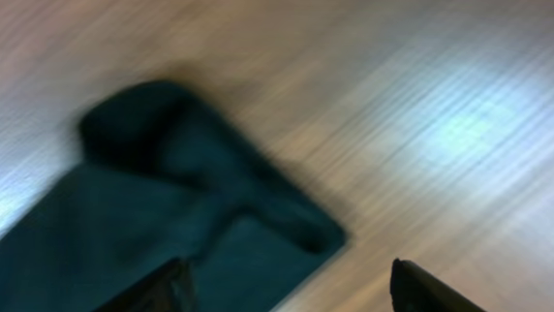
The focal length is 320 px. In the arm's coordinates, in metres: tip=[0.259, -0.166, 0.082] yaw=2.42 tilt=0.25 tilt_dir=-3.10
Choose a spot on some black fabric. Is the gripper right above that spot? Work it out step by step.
Black fabric: at (172, 192)
Going straight down, the gripper lands at: (263, 177)
Gap right in the picture ≈ -0.052 m
Gap up in the picture ≈ -0.006 m
Picture right, in the arm's axes = (cos(yaw), sin(yaw)) = (cos(2.42), sin(2.42)) = (-0.751, 0.661)
Picture up, in the arm's axes = (-sin(yaw), cos(yaw)) = (-0.661, -0.751)
Move = gap right · picture right + gap up · picture up = -0.052 · (-0.751, 0.661) + (-0.006) · (-0.661, -0.751) = (0.043, -0.030) m
New position = tip + move = (0.259, -0.166) + (0.043, -0.030) = (0.302, -0.196) m
Distance to move = √(0.043² + (-0.030)²) = 0.052 m
Lined up (within 0.02 m)? 0.052 ≥ 0.02, so no
